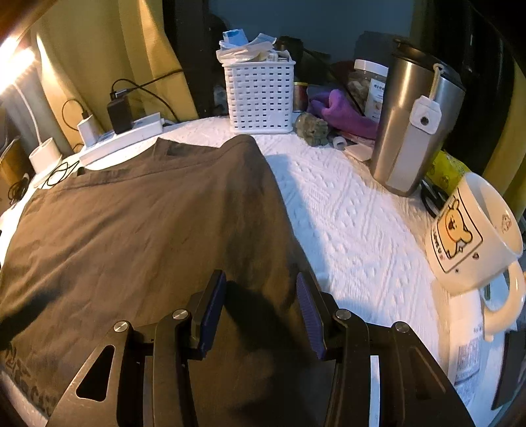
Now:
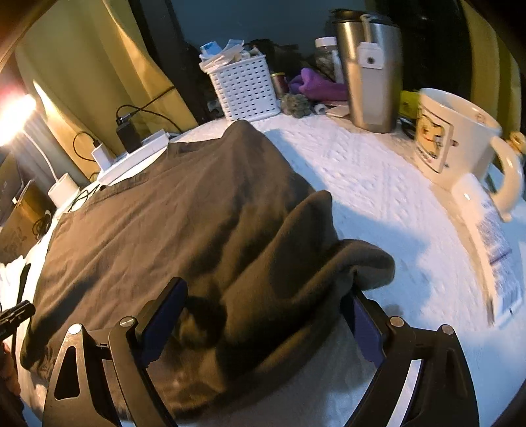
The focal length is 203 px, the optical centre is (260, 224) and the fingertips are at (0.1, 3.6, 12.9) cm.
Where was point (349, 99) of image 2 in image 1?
[377, 145]
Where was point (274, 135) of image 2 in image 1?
[279, 165]
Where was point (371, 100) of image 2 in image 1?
[406, 164]
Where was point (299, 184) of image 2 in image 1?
[295, 254]
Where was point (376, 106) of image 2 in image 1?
[407, 172]
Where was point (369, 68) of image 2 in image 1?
[419, 129]
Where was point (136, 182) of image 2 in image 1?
[114, 177]
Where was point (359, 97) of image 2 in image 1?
[392, 153]
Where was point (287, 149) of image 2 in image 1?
[291, 191]
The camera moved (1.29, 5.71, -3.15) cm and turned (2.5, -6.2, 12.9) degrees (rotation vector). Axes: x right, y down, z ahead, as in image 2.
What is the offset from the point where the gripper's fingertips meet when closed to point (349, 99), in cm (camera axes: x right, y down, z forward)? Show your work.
Match in image 1: (377, 145)
Lens distortion: too large to triangulate
Estimated depth ≈ 21.0 cm
Right of the camera ≈ 11.7 cm
Down from the camera ≈ -16.5 cm
Offset = (right, down, depth) − fingertips = (11.7, -16.5, 21.0) − (0.1, 3.6, 12.9) = (11.6, -20.1, 8.1) cm
Is that point where the fingertips would close? no
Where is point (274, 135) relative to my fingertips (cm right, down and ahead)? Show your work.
Match in image 1: (279, 165)
Lens distortion: too large to triangulate
Estimated depth ≈ 26.5 cm
Right of the camera ≈ 1.8 cm
Down from the camera ≈ -12.5 cm
Offset = (right, down, depth) − fingertips = (1.8, -12.5, 26.5) − (0.1, 3.6, 12.9) = (1.7, -16.1, 13.6) cm
Is that point where the fingertips would close? no
